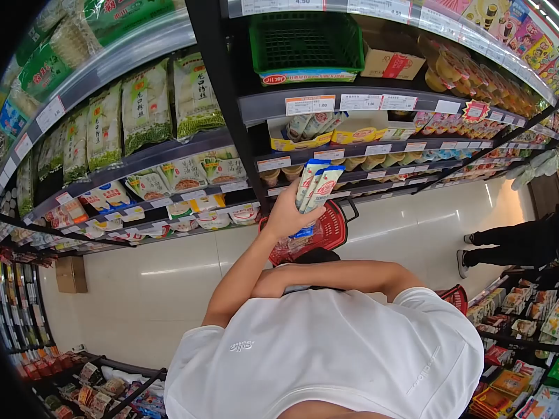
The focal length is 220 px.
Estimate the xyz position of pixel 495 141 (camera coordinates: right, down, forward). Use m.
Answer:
(1.056, -0.350, 0.608)

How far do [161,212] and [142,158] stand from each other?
1.808ft

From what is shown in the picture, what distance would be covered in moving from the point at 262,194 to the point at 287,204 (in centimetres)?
44.6

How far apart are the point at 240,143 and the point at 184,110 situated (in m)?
0.15

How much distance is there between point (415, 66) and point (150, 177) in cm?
79.1

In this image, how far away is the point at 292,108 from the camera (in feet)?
1.21

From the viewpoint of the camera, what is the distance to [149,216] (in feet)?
3.12

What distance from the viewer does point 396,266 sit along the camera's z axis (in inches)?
14.86

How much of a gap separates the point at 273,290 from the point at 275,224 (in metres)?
0.15

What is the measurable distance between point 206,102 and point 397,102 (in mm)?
406

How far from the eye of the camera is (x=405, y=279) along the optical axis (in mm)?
355

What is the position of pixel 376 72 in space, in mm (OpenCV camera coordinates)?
(198, -295, 352)

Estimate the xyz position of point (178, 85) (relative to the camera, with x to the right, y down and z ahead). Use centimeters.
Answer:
(-23.4, -27.5, 38.4)

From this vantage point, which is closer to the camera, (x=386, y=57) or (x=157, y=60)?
(x=386, y=57)

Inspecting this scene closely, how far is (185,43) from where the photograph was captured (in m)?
0.18

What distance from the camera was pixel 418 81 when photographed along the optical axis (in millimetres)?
368

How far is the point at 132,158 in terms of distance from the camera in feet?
1.37

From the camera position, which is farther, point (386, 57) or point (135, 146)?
point (135, 146)

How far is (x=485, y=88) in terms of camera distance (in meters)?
0.30

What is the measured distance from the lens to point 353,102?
0.37m
